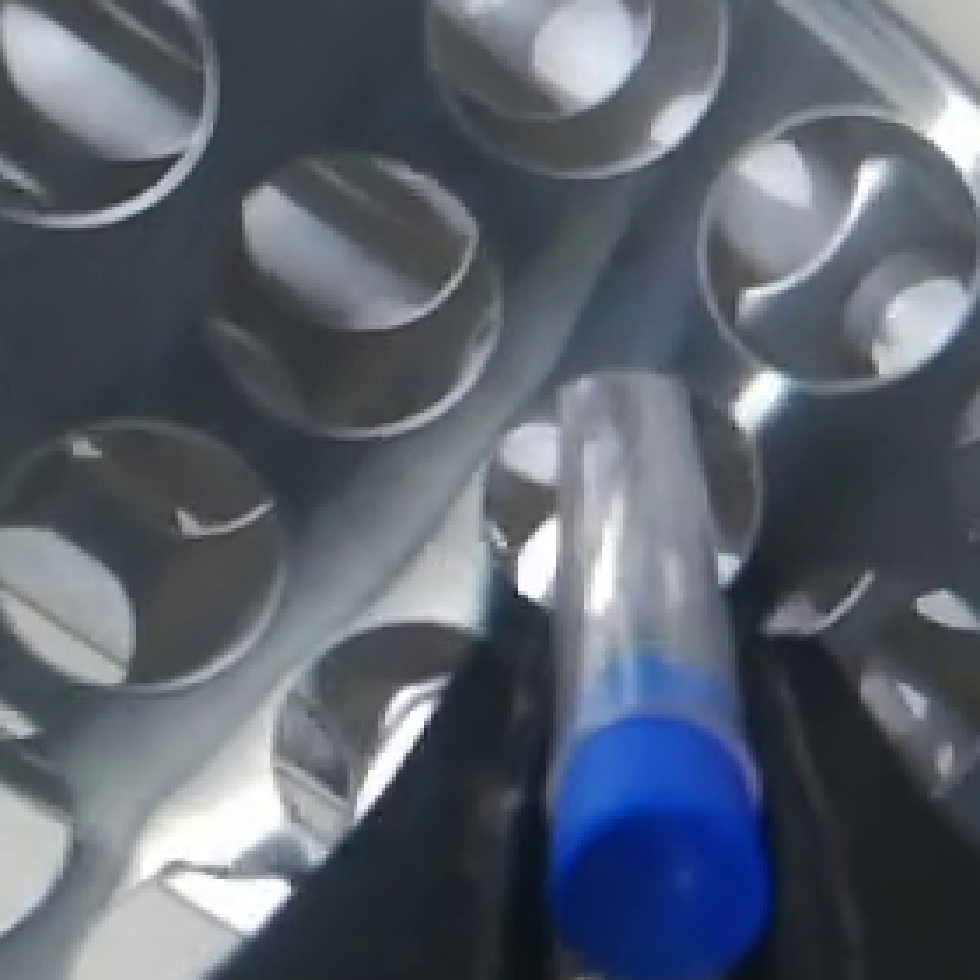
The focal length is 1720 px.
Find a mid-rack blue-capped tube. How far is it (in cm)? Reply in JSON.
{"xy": [631, 582], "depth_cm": 11.5}
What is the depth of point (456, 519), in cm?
13.4
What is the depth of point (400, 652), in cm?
13.8
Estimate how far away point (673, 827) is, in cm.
9.4
